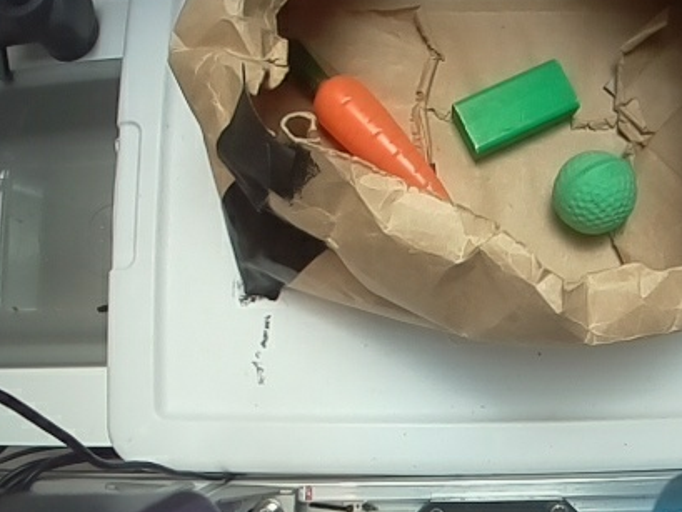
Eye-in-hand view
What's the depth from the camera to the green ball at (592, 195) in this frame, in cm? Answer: Maybe 25.5 cm.
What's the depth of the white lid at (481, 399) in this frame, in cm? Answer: Maybe 28.3 cm.
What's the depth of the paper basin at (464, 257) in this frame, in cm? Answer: Maybe 17.6 cm.
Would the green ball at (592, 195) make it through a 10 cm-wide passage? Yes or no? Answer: Yes
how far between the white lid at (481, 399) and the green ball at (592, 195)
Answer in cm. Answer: Best guess: 11.3 cm.
